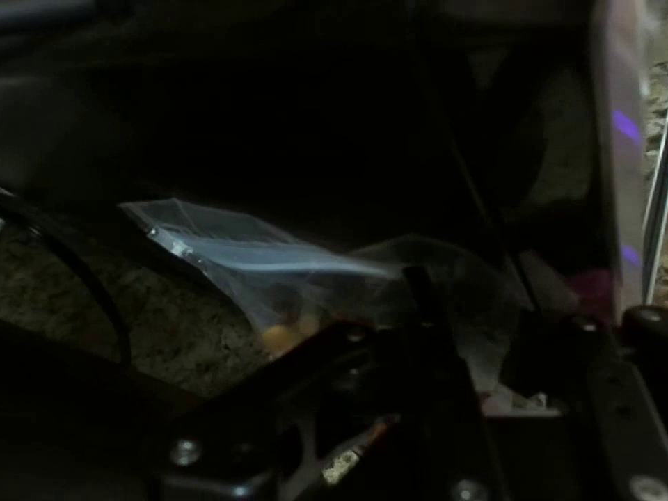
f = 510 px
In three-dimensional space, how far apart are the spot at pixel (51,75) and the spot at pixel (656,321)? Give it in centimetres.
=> 16.5 cm
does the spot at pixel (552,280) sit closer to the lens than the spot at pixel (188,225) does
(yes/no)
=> yes
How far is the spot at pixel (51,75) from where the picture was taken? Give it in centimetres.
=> I'd say 13.8 cm.
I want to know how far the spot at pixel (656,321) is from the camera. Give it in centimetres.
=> The camera is 11.8 cm from the spot at pixel (656,321).
